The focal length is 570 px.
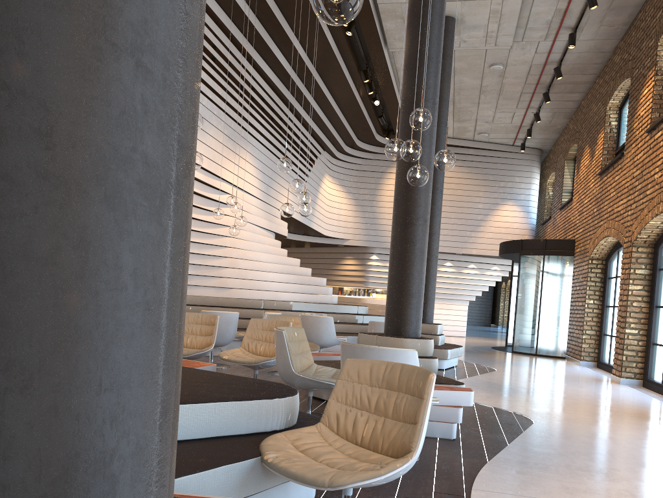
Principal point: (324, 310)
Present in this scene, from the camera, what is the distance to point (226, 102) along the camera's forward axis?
9517mm

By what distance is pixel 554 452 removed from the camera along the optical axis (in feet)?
14.1

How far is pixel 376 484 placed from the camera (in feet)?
7.41

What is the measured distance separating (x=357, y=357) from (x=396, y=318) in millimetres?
2040

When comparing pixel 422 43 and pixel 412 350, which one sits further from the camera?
pixel 422 43

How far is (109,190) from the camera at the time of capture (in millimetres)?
469

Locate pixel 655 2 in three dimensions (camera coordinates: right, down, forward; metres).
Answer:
(5.06, -4.71, 8.73)

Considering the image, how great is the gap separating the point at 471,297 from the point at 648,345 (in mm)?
10796

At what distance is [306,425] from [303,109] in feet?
38.4

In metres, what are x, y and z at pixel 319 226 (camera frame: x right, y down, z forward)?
(-0.15, -2.41, 16.37)

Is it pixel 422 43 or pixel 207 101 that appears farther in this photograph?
pixel 207 101

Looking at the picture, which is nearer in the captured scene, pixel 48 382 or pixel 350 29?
pixel 48 382

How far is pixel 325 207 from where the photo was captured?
55.7 feet

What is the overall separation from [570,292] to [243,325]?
25.7 ft

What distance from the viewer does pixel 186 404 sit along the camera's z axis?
2482 millimetres

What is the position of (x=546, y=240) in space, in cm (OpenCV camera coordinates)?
(523, -166, 1346)

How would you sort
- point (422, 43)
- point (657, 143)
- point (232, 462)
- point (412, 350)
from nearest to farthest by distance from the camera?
point (232, 462) → point (412, 350) → point (422, 43) → point (657, 143)

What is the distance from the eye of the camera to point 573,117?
47.9 feet

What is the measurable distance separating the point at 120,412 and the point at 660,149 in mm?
9273

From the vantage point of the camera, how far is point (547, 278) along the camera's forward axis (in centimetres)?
1343

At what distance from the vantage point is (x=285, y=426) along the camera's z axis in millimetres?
2819

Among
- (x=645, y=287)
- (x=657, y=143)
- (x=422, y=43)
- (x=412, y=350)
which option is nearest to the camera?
(x=412, y=350)

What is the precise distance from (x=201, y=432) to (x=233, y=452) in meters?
0.22
